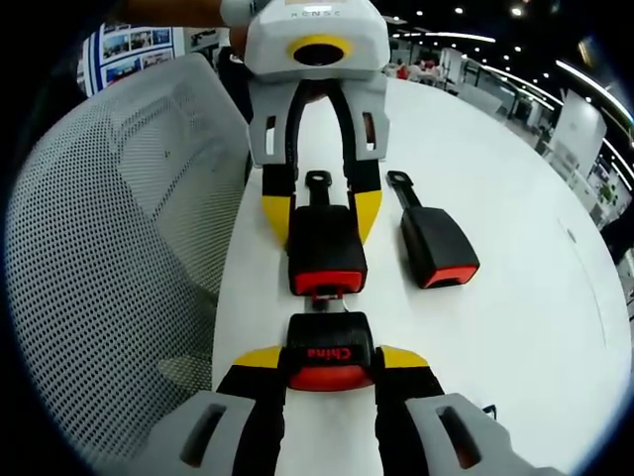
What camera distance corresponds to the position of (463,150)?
334 mm

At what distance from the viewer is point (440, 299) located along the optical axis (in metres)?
0.148

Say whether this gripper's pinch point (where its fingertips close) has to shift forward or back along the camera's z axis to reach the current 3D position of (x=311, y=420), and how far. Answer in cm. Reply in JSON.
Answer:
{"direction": "back", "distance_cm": 2.8}

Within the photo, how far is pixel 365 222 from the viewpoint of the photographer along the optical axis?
0.164 meters

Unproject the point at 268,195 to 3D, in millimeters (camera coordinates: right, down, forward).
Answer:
(-40, -36, 149)

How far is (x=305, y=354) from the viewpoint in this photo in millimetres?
101

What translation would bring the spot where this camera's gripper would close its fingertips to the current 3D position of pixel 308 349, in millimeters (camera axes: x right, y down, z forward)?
(-11, -6, -23)

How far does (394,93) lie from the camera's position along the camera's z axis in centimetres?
63.7

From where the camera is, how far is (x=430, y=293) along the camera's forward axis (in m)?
0.152

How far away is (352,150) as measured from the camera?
0.468ft

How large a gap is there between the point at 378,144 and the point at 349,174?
0.106 feet

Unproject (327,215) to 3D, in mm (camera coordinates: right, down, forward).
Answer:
(4, -23, 164)

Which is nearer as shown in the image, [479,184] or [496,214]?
[496,214]

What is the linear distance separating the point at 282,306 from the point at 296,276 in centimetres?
3.1

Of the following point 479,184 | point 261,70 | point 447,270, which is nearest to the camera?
point 261,70

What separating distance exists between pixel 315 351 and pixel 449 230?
14.0 centimetres

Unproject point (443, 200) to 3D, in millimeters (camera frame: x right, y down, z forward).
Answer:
(148, -54, 224)

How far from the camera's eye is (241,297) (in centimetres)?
14.9

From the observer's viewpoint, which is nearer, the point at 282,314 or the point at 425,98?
the point at 282,314

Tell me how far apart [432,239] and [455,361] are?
9.8 centimetres

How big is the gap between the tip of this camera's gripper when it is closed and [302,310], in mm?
30

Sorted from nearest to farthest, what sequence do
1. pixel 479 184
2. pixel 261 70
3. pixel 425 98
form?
pixel 261 70
pixel 479 184
pixel 425 98

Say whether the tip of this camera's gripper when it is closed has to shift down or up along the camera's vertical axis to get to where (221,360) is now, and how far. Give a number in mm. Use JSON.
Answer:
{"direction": "down", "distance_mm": 19}

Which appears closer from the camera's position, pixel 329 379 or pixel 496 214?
pixel 329 379

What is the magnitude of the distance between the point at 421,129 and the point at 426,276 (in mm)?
395

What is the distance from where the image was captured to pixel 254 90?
0.109 metres

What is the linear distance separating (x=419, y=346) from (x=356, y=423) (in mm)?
70
